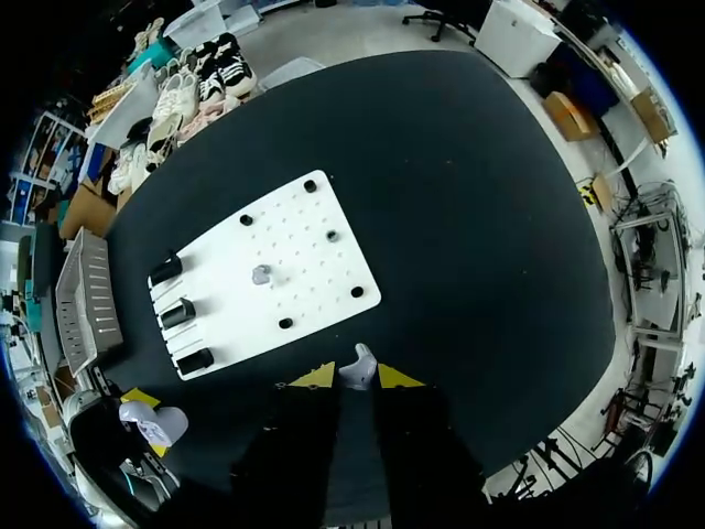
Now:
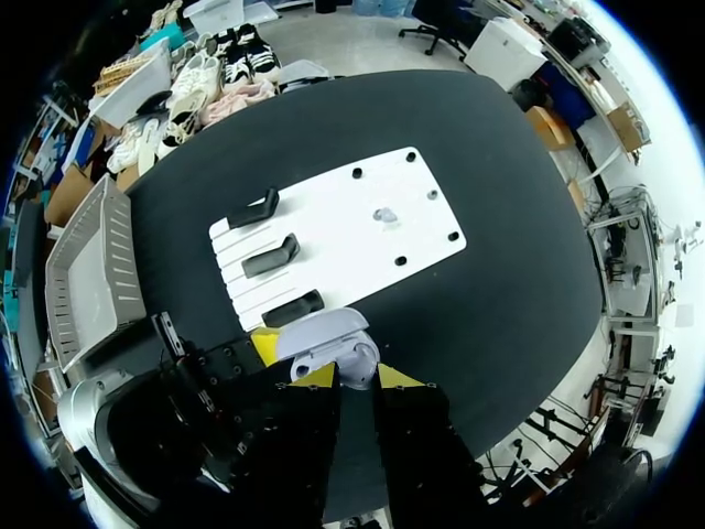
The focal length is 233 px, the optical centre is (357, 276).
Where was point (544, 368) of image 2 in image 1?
[506, 437]
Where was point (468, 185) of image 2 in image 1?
[398, 212]
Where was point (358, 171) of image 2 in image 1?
[246, 218]
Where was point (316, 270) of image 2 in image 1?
[215, 326]
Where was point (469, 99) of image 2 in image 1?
[428, 84]
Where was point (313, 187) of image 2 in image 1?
[210, 241]
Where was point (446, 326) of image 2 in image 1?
[349, 393]
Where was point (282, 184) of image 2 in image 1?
[192, 236]
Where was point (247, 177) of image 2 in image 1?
[170, 230]
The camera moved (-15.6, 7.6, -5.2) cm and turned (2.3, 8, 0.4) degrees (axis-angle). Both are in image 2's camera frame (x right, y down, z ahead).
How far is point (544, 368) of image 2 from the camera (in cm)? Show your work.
In image 1: (506, 437)
Lens distortion: too large to triangulate
Estimated depth ~ 30.0 cm
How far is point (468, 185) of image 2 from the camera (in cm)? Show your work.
In image 1: (398, 212)
Lens distortion: too large to triangulate
Estimated depth ~ 29.9 cm
